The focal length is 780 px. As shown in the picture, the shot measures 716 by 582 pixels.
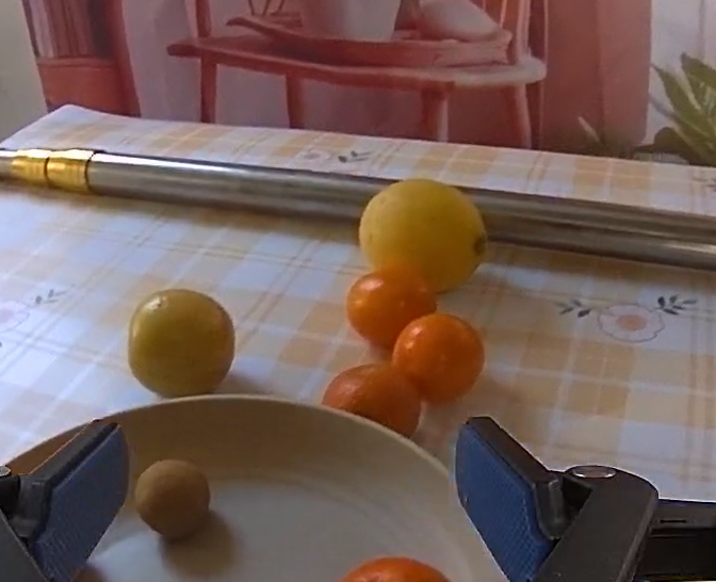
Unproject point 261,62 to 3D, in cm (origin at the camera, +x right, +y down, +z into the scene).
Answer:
(-11.4, -27.3, 92.6)

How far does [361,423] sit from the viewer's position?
28.0cm

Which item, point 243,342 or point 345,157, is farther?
point 345,157

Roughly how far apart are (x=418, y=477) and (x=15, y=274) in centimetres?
29.1

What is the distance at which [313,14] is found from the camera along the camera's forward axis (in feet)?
2.823

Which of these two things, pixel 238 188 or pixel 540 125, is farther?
pixel 540 125

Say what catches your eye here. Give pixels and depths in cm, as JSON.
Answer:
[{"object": "telescopic pole", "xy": [650, 227], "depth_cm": 38.5}]

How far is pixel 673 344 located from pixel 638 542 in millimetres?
286

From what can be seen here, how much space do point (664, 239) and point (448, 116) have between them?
0.509 meters

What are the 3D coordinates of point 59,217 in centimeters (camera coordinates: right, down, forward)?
(-19.4, -4.7, 49.5)

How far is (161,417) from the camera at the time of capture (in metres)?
0.292

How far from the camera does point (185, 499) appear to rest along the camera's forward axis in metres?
0.262

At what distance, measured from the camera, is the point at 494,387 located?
0.333 metres

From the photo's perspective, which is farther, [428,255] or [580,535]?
[428,255]

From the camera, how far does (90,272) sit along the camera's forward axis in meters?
0.436

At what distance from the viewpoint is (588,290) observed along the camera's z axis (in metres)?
0.385

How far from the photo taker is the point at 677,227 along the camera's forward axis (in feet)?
1.248

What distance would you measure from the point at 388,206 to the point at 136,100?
29.59 inches
